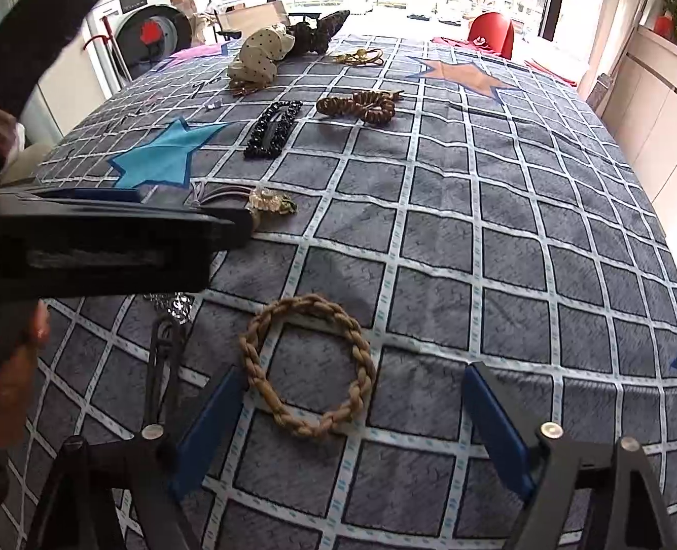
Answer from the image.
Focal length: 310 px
In this picture, how far from the camera is the spot at x=526, y=434, in mm? Digits only. 64
how far the spot at x=381, y=349 from the spot at x=383, y=464
Measure in mm. Digits only. 47
Is the spot at x=248, y=190 more in the foreground than the spot at x=502, y=44? yep
What's the distance to the spot at x=302, y=388 from the camera position, in mm? Digits only. 116
how far apart the spot at x=502, y=44 and the spot at x=248, y=190
Measure in mm. Digits only. 1653
